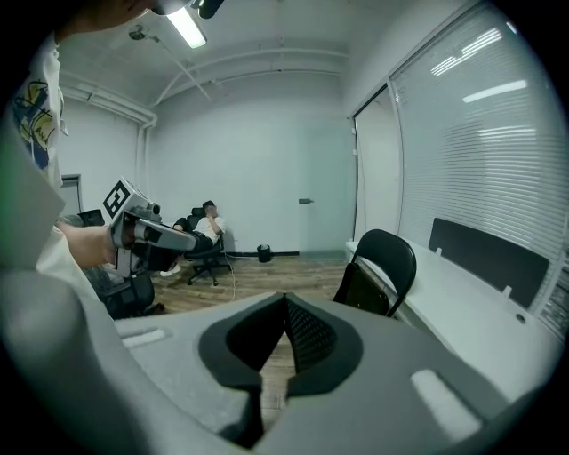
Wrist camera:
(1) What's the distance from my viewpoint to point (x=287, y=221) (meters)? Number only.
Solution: 2.193
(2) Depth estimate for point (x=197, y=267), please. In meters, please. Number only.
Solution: 1.845
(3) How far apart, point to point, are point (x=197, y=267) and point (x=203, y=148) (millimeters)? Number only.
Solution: 2019
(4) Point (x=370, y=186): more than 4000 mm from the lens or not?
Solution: No.
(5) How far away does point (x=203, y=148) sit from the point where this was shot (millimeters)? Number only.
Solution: 1928
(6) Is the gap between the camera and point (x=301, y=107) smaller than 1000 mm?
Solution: No.
